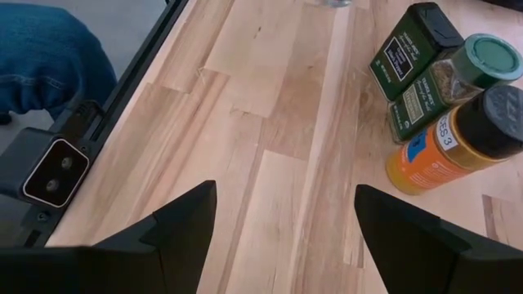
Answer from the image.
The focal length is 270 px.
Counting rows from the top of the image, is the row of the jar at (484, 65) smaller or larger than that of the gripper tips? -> The row number is smaller for the jar at (484, 65).
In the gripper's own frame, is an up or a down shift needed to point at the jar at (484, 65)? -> For pointing at the jar at (484, 65), the required vertical shift in the gripper's own frame is up.
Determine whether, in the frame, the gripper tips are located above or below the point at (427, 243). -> In the frame, the gripper tips are above the point at (427, 243).
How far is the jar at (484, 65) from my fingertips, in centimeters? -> The gap from the gripper tips to the jar at (484, 65) is around 18.3 centimeters.
